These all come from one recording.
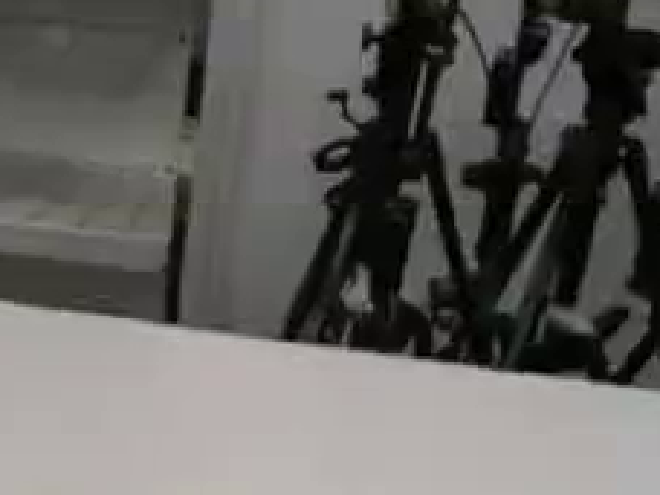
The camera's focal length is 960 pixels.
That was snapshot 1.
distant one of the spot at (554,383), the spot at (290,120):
the spot at (290,120)
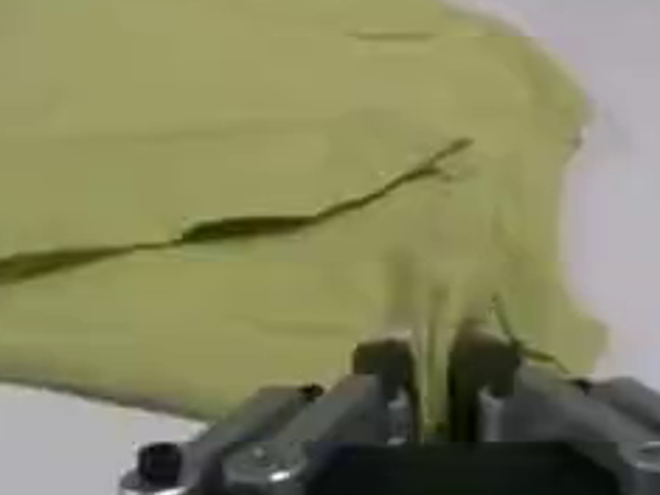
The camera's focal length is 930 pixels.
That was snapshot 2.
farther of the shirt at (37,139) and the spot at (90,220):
the shirt at (37,139)
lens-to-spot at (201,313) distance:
0.25 metres
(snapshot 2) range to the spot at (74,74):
0.38 metres
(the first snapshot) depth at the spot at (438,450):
0.55 metres
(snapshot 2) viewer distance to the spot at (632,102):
0.37 metres
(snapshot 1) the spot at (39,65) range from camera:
1.42 metres
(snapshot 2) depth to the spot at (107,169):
0.31 metres
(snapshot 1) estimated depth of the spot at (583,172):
1.28 metres
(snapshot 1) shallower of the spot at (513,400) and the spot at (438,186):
the spot at (513,400)
